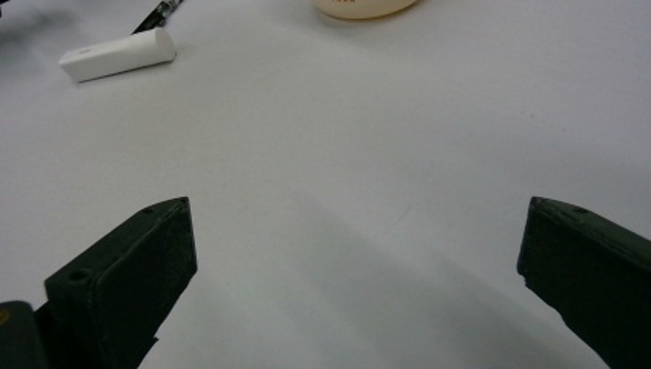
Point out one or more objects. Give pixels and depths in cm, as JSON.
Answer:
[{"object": "white cap", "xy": [118, 53], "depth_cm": 25.6}]

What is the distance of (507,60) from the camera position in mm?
189

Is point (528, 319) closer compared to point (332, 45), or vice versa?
point (528, 319)

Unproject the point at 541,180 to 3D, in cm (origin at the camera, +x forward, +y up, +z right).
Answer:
(14.1, 0.1, 9.2)

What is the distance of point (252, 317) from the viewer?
13.2cm

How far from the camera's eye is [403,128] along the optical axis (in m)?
0.175

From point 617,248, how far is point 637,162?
105 millimetres

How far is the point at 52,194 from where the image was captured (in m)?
0.201

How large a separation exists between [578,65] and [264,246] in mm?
187

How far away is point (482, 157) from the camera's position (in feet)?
0.505

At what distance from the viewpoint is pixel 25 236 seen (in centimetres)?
18.4

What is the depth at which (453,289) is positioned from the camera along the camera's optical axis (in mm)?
123

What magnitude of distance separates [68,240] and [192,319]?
0.310 feet

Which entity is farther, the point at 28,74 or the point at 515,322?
the point at 28,74

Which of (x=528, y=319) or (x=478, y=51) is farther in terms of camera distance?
(x=478, y=51)

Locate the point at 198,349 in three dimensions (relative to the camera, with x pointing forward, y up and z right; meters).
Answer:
(0.128, -0.064, -0.049)

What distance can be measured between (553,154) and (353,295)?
0.355ft

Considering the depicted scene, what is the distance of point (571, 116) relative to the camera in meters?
0.158
